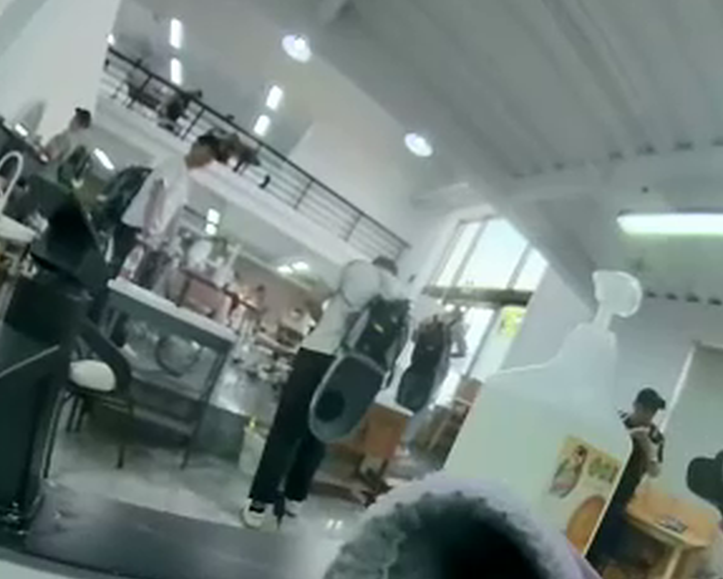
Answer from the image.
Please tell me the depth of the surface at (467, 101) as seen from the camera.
about 9.2ft

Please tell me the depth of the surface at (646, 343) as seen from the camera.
about 10.9ft

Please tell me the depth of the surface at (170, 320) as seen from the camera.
about 7.1ft

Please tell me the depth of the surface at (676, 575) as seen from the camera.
about 5.7ft

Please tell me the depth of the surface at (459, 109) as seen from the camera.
about 9.6ft

